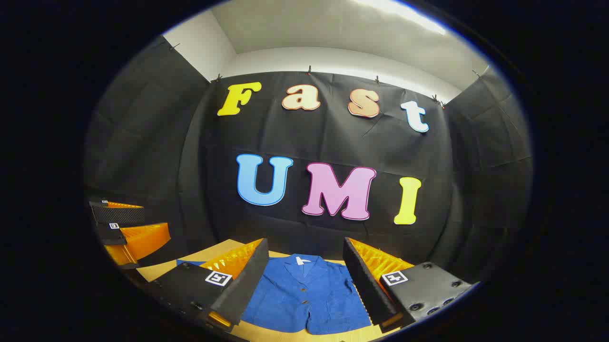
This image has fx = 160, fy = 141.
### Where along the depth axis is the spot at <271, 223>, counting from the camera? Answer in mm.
785 mm.

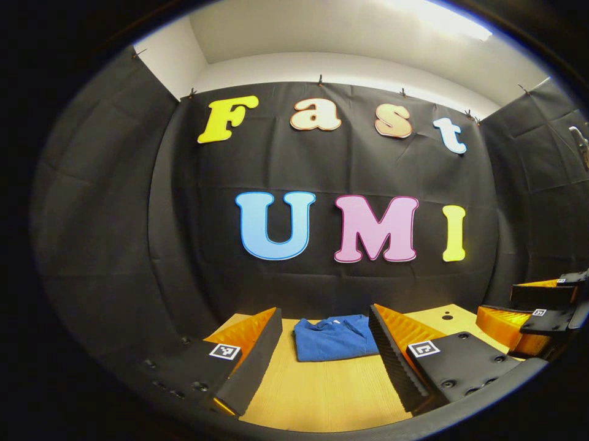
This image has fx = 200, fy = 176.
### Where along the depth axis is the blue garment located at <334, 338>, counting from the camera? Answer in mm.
543 mm.

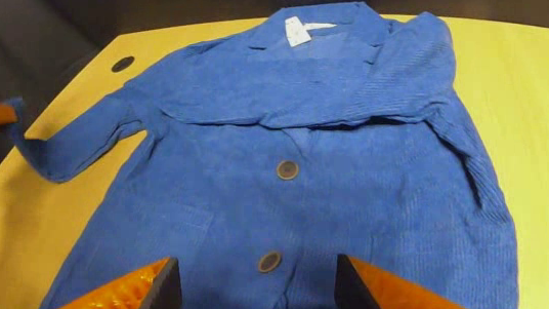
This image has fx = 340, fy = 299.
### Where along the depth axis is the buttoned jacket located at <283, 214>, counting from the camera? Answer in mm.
273 mm.

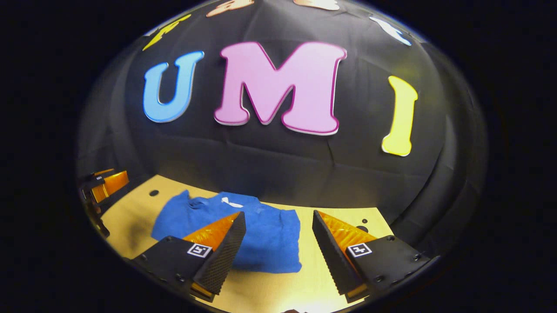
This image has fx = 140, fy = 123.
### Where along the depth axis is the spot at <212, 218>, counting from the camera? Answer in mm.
364 mm.

